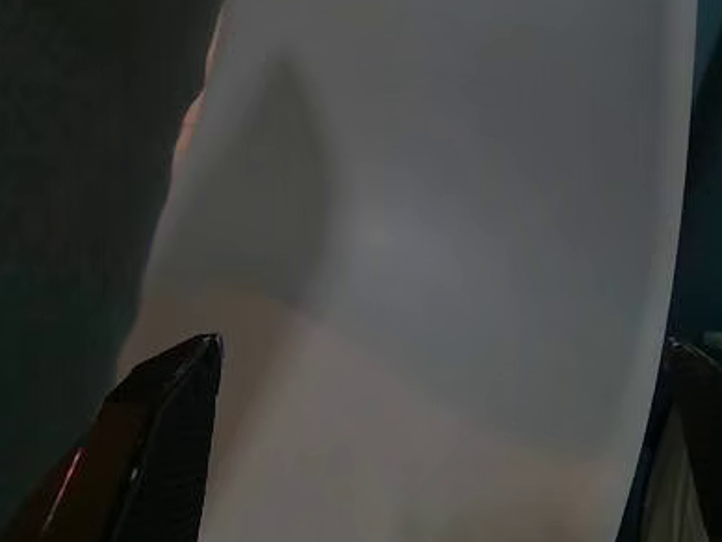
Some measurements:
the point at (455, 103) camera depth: 0.54 m.
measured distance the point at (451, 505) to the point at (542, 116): 0.27 m.
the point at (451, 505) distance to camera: 0.51 m.
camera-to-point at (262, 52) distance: 0.57 m.
